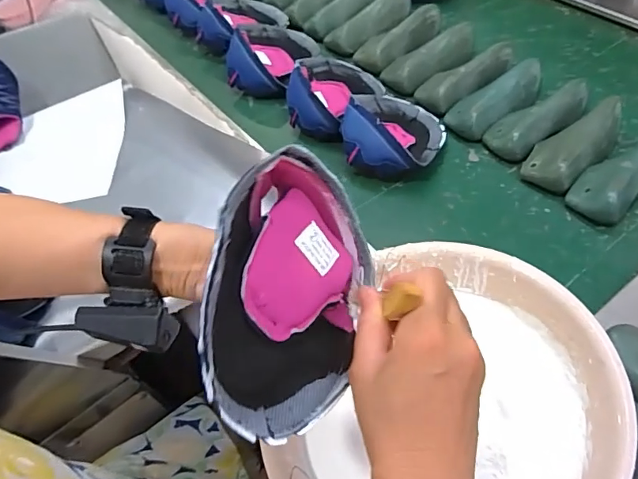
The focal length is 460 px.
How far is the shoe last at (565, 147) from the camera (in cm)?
74.7
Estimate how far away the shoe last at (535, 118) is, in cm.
79.5
